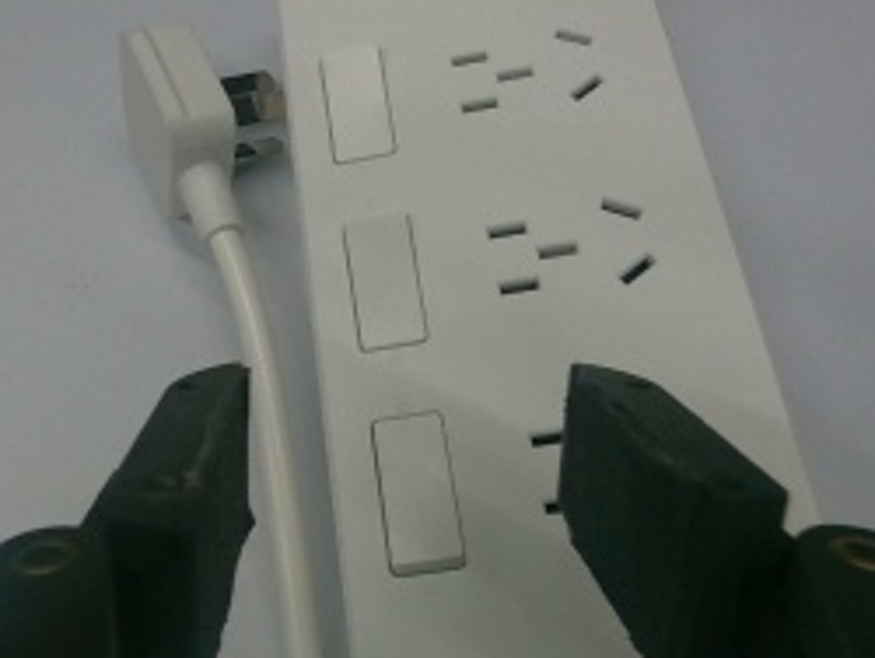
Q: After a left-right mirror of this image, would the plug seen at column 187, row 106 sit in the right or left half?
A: right
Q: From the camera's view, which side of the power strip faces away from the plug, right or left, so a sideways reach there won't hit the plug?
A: right
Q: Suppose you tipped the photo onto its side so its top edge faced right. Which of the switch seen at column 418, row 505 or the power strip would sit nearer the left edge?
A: the switch
